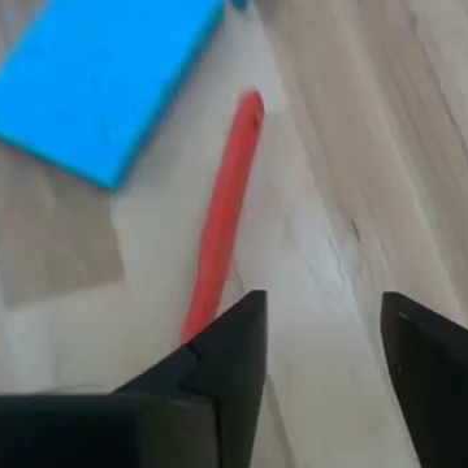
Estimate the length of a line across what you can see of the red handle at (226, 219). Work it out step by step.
True span ≈ 1.4 cm
Edges: (207, 214), (238, 222)
Span in the image = sqrt((238 - 207)^2 + (222 - 214)^2) = 32 px
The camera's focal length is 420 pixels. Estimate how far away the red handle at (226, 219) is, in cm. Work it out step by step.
Depth = focal length * true span / span in the image = 420 * 1.4 / 32 = 18.4 cm
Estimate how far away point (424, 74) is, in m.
0.21
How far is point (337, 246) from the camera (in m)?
0.19
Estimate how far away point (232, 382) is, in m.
0.07
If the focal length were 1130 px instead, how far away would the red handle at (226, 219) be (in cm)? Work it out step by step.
Depth = focal length * true span / span in the image = 1130 * 1.4 / 32 = 49.4 cm
